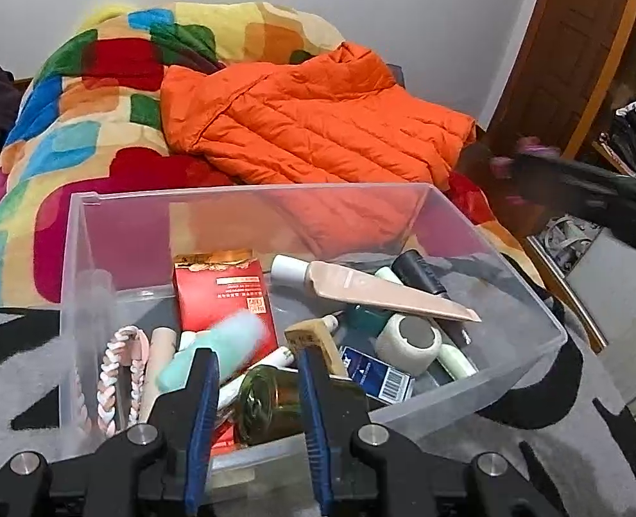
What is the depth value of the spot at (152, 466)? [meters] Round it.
0.07 meters or so.
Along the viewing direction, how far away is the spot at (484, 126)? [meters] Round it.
The camera is 2.38 meters from the spot at (484, 126).
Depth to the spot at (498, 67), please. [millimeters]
Looks like 2095 millimeters.
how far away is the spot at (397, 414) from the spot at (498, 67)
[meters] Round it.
Estimated: 2.59 meters.
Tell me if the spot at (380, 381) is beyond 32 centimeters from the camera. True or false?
False.
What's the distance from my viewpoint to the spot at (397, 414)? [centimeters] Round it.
14 centimeters, roughly.
